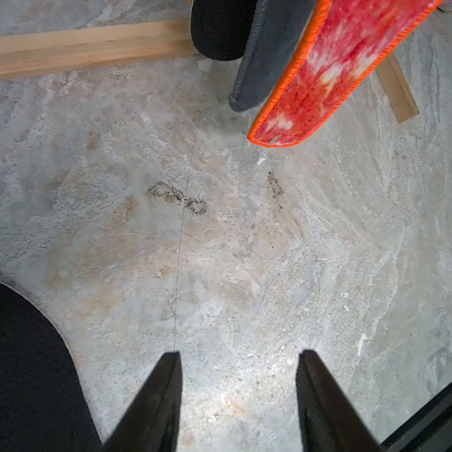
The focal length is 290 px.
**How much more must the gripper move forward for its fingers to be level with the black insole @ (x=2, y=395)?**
About 55 millimeters along the axis.

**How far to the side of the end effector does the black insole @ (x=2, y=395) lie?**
160 millimeters to the left or so.

